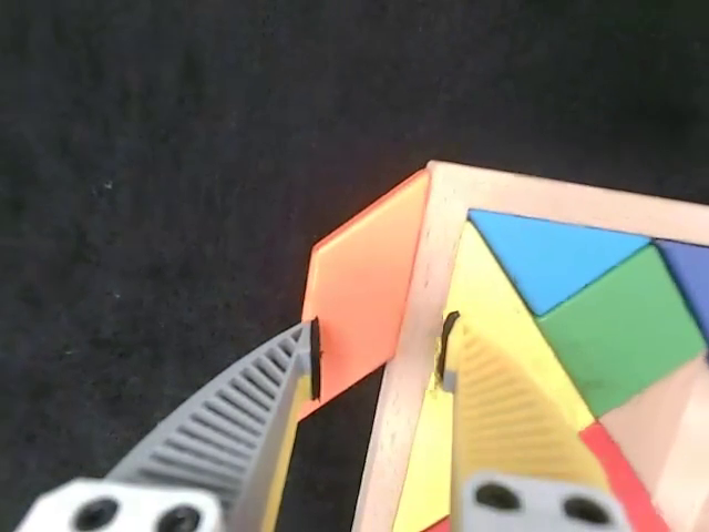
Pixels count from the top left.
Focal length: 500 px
The real-world distance between the surface at column 682, row 299 and the surface at column 552, row 163 is approximately 49mm.
The distance between the lens and the surface at column 682, row 299 is 129mm.
The estimated depth of the surface at column 502, row 152 from the camera is 124mm.
From where the picture was taken, the surface at column 359, row 315 is about 126mm away.
The direct distance between the surface at column 438, row 22 and the surface at column 17, row 484 works out to 159mm.
